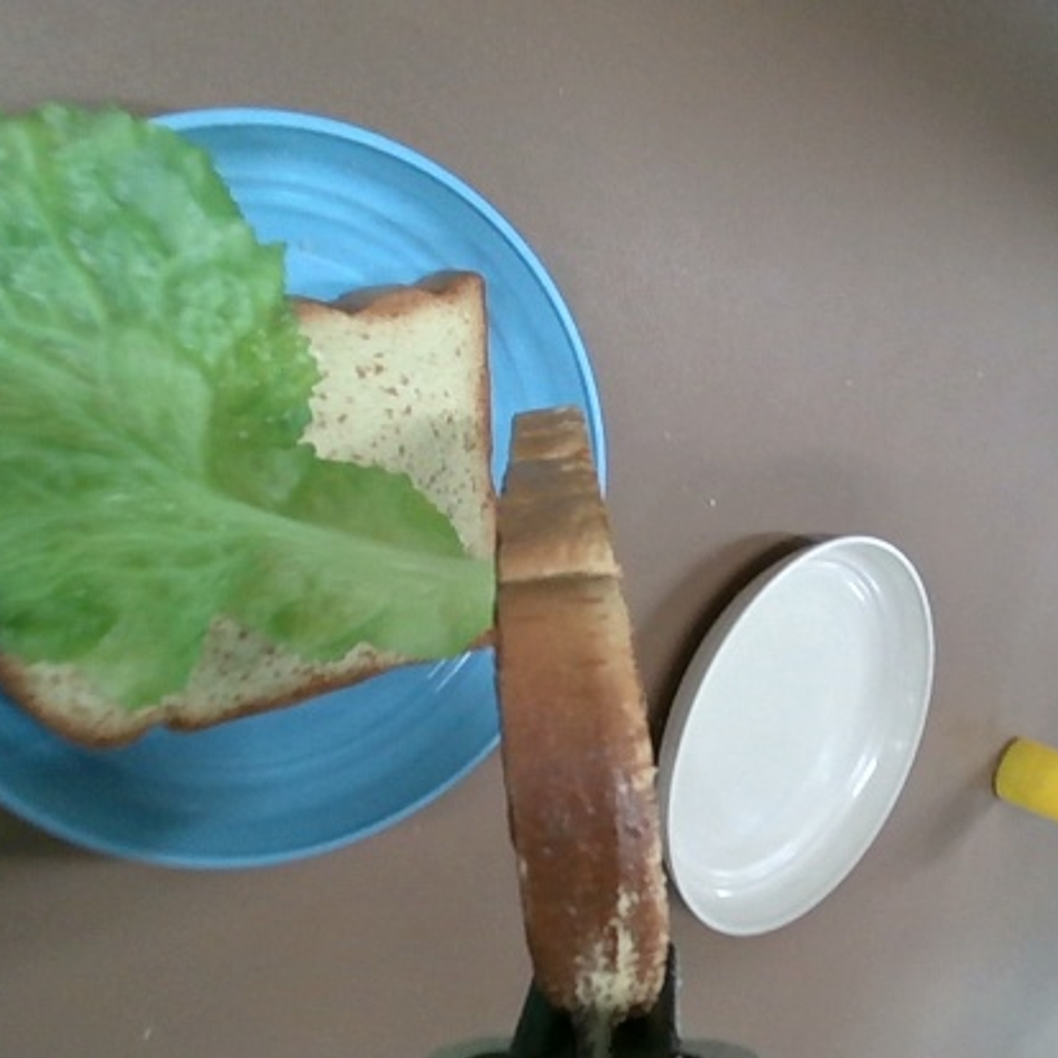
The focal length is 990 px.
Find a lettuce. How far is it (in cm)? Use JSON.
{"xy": [83, 474], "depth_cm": 19.9}
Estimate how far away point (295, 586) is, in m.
0.232
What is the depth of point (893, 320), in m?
0.474
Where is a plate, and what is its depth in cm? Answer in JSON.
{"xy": [798, 716], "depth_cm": 50.3}
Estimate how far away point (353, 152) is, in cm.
24.7
